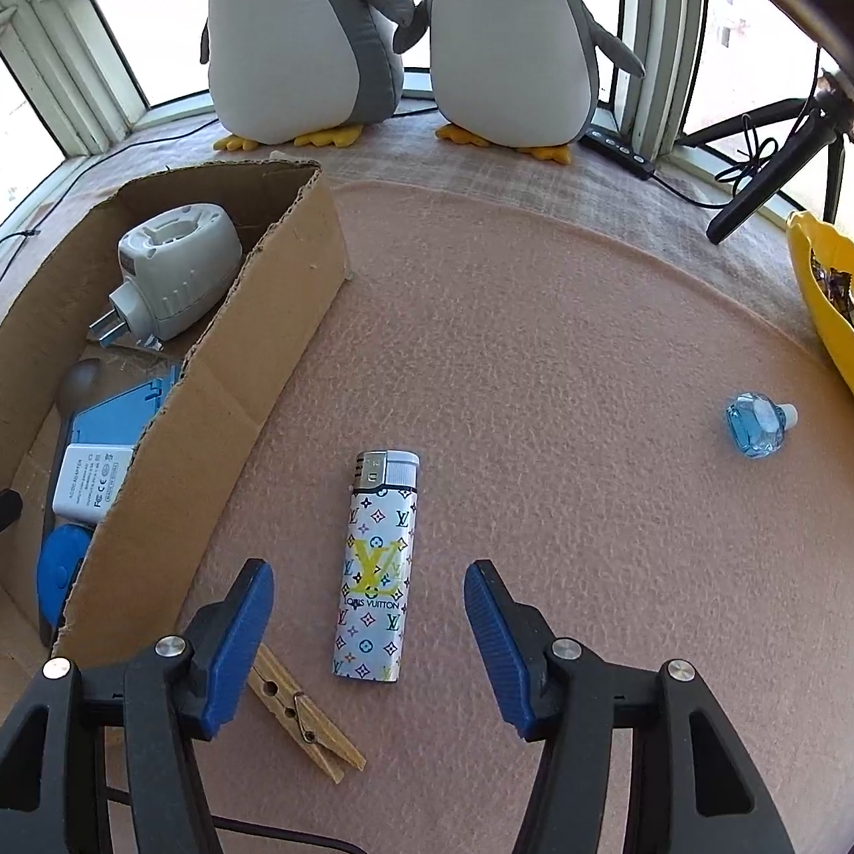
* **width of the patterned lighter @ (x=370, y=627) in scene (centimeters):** 2
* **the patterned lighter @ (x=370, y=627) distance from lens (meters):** 0.13
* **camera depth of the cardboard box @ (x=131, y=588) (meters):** 0.11
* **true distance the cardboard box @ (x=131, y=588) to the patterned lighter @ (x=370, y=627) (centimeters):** 8
